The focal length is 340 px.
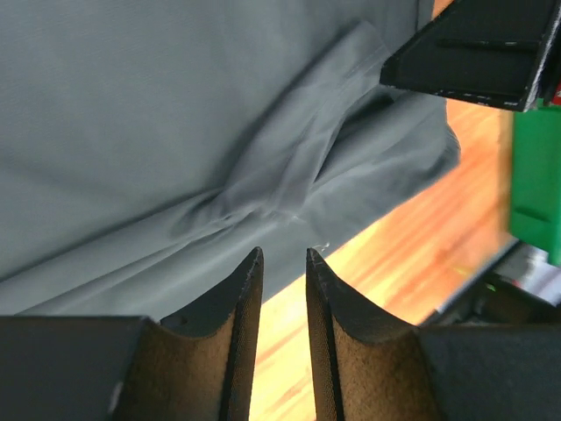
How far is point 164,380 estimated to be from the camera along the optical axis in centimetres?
3.9

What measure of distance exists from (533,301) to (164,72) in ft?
1.440

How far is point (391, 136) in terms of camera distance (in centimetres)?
24.3

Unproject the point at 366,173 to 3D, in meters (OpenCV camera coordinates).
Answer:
(0.064, -0.032, 0.272)

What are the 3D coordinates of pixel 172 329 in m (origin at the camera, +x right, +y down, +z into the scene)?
(-0.022, 0.023, 0.066)

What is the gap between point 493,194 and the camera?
1.263 ft

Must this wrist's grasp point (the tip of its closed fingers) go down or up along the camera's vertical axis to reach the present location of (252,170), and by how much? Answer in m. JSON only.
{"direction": "up", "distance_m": 0.047}

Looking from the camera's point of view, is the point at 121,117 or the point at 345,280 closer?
the point at 121,117

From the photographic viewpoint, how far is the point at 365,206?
284 millimetres

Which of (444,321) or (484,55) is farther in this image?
(444,321)

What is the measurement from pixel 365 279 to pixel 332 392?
0.865 feet

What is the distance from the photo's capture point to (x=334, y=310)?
8.3cm

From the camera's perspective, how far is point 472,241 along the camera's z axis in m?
0.394

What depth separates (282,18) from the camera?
19.8cm

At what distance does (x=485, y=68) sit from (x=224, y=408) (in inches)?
6.69

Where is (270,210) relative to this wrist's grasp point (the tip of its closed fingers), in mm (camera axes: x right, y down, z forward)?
(-9, -22, 76)

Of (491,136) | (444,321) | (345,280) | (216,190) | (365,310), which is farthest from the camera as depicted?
(444,321)

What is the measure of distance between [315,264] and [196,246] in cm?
11.6

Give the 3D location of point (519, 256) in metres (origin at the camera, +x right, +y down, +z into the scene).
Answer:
(0.307, 0.057, 0.446)

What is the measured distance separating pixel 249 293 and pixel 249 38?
15.5cm

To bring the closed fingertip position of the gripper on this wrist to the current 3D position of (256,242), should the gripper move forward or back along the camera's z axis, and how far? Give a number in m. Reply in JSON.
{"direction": "forward", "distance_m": 0.091}

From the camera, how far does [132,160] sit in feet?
0.595

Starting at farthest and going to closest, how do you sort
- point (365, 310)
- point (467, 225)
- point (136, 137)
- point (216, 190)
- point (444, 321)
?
point (444, 321) → point (467, 225) → point (216, 190) → point (136, 137) → point (365, 310)

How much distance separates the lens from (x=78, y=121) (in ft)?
0.535

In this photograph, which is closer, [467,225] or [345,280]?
[345,280]

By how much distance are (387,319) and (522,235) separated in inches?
16.51

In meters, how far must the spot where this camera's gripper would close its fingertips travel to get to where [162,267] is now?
0.097
